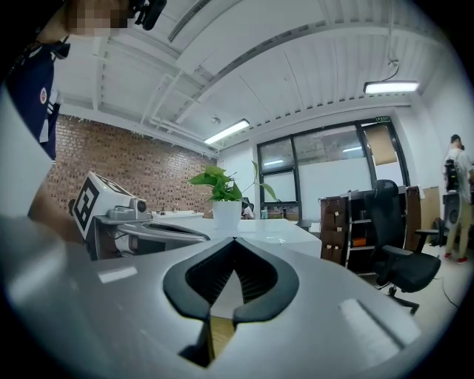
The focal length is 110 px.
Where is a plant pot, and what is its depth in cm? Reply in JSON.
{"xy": [226, 212], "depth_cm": 30.9}
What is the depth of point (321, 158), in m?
2.05
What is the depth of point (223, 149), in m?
3.53
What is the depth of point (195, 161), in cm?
305.5
